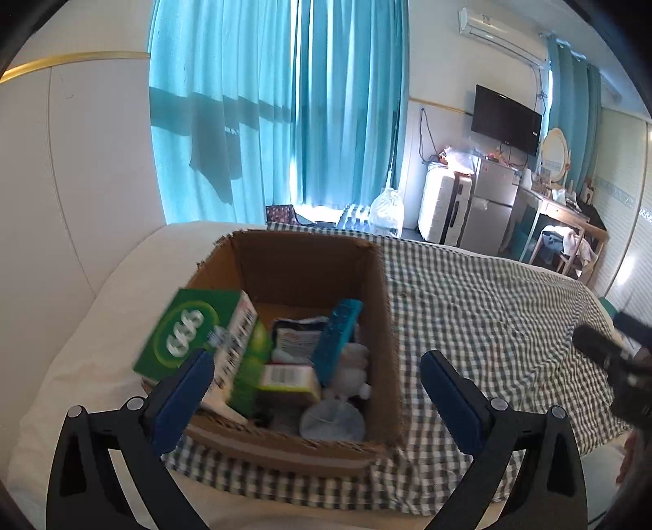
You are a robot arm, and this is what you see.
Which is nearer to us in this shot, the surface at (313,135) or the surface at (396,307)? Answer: the surface at (396,307)
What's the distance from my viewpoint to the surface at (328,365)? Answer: 253 mm
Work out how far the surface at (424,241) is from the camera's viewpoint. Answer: 1917 mm
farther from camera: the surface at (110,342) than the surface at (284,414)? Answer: yes
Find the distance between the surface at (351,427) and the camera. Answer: 213 mm
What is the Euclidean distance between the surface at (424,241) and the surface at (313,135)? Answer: 1306 mm
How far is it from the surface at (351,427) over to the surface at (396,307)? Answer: 286 mm
